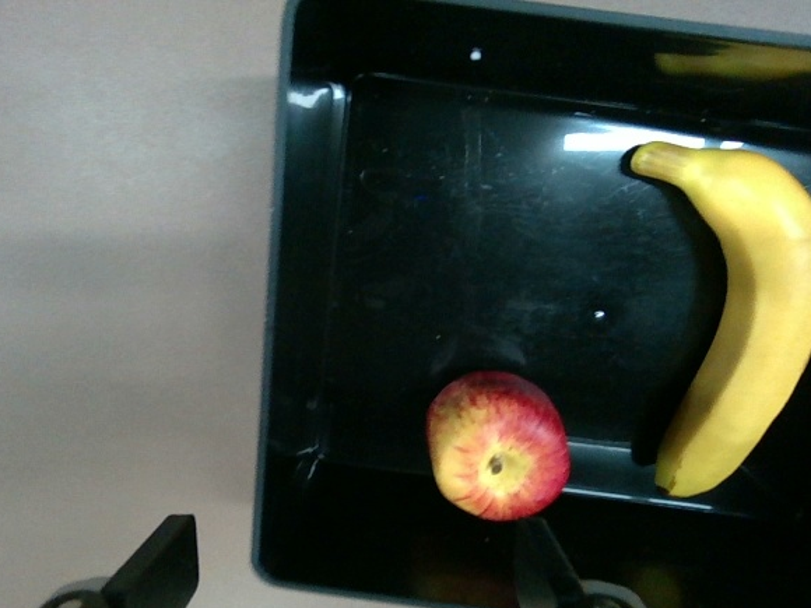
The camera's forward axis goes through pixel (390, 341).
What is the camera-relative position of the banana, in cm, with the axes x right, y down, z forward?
(17.8, -0.9, 26.0)
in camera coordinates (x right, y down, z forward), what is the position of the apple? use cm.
(5.1, 4.9, 25.6)
